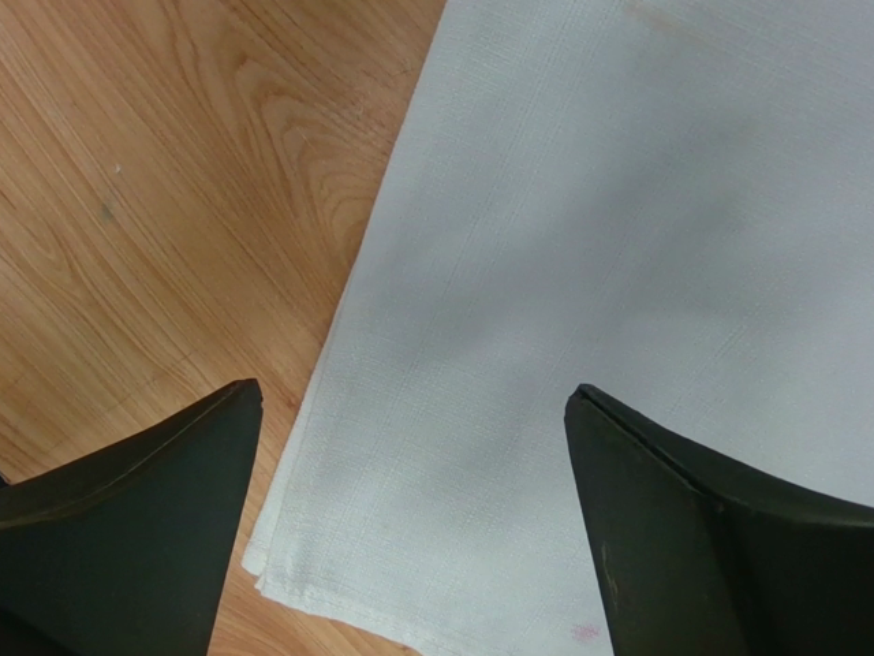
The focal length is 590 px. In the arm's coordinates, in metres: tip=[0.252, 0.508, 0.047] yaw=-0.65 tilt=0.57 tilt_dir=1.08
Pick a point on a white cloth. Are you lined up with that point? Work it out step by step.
White cloth: pixel (683, 226)
Going straight down, the gripper lands at: (421, 349)
Offset right in the picture ≈ 0.072 m
Offset up in the picture ≈ 0.039 m
Picture right, in the arm's axes = (cos(yaw), sin(yaw)) = (cos(-0.65), sin(-0.65)) = (0.796, -0.605)
Picture up, in the arm's axes = (-sin(yaw), cos(yaw)) = (0.605, 0.796)
Move = offset right × picture right + offset up × picture up = 0.072 × (0.796, -0.605) + 0.039 × (0.605, 0.796) = (0.081, -0.013) m
Target = tip + move = (0.252, 0.508) + (0.081, -0.013) = (0.333, 0.495) m
Distance to move = √(0.081² + (-0.013)²) = 0.082 m
Lined up (within 0.02 m)? 0.082 ≥ 0.02, so no
